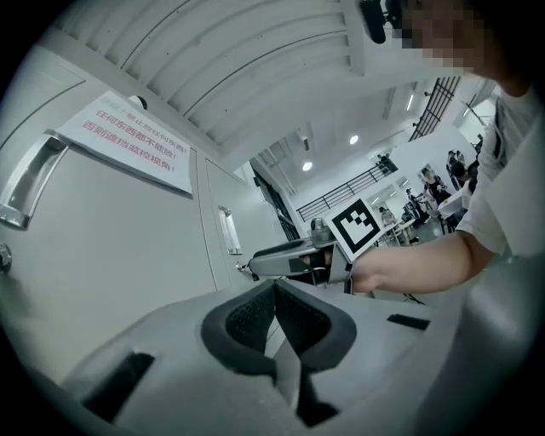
Query: For the surface at (x=235, y=121) and the surface at (x=179, y=295), whose distance to the camera is larger?
Result: the surface at (x=235, y=121)
Query: I want to know how far the surface at (x=170, y=154) is from the camera.
Result: 7.1 in
Query: Let me check the distance from the surface at (x=179, y=295) to the surface at (x=234, y=133).
Result: 59.4 in
Query: Tell me: the surface at (x=380, y=266) or the surface at (x=267, y=135), which is nearer the camera?
Result: the surface at (x=380, y=266)
Query: Okay, the surface at (x=234, y=133) versus the surface at (x=199, y=129): which one's closer to the camera?
Result: the surface at (x=199, y=129)
Query: How far off is the surface at (x=170, y=154) from the surface at (x=380, y=266)?
Result: 14.7 in
Query: The surface at (x=199, y=129) and the surface at (x=235, y=121): distance?
Result: 14.5 in
